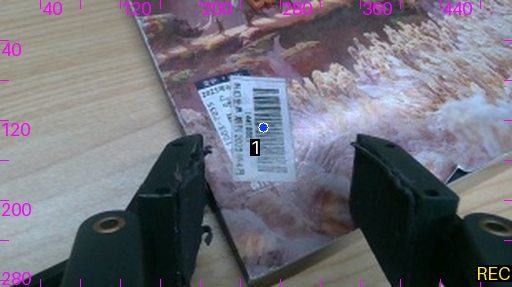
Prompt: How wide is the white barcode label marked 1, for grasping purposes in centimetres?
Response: 1.7 cm

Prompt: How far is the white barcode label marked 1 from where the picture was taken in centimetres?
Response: 10.6 cm

